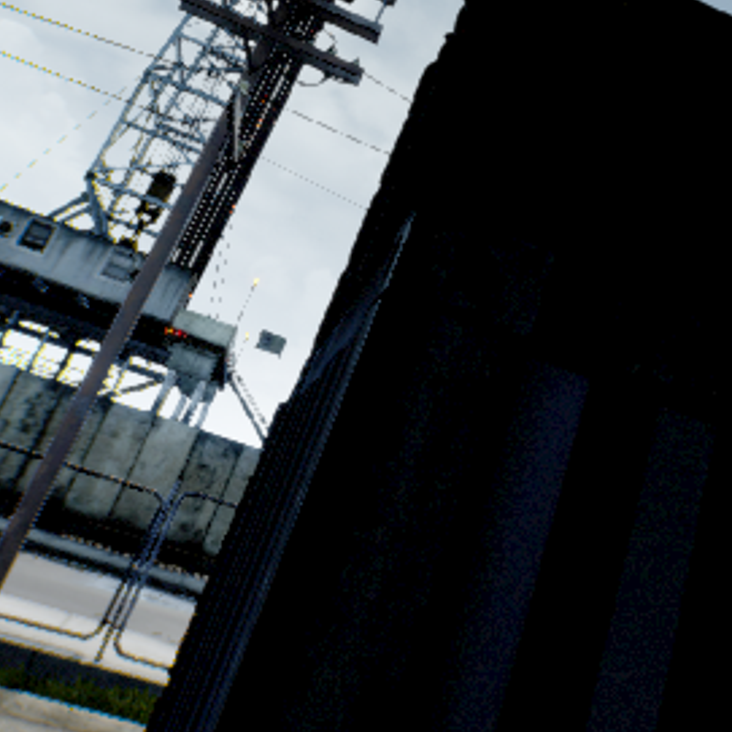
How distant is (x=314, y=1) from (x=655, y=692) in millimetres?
10332

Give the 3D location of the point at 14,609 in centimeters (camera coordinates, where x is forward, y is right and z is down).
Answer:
(1443, -471, 312)

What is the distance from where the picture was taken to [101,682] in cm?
1257

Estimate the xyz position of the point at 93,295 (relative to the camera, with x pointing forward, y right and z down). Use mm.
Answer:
(29843, -8391, -2620)

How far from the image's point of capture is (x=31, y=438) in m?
25.8

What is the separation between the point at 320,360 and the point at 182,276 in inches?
1090

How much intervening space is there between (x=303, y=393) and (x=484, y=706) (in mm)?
2044

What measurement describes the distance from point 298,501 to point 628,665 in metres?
0.67

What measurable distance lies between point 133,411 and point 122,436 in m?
0.66

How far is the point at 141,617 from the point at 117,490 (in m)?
8.06

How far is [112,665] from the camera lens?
41.8 ft

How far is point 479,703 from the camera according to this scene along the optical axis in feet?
5.39

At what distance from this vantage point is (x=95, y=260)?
29.9 m

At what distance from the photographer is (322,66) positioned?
10.7m

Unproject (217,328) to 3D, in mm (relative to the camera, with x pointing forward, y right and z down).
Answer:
(31510, -4830, -1644)

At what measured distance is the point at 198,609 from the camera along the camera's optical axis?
21.5 feet

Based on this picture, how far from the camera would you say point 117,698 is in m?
11.6

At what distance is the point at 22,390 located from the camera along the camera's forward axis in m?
25.9
